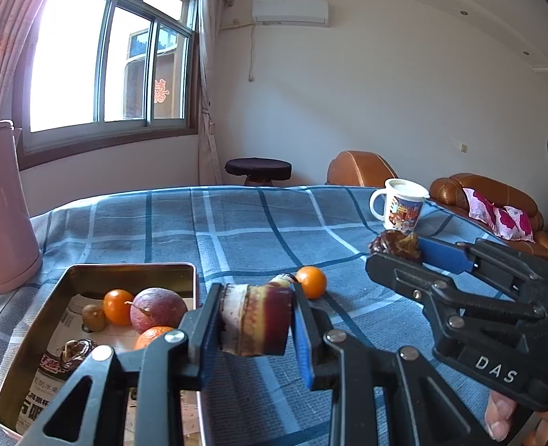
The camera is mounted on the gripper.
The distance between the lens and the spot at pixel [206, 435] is 8.7 centimetres.
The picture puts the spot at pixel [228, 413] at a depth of 13.4 centimetres.
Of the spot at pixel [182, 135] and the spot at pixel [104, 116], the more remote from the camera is the spot at pixel [182, 135].
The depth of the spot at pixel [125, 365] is 6.1 centimetres.
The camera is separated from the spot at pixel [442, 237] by 42.6 centimetres.
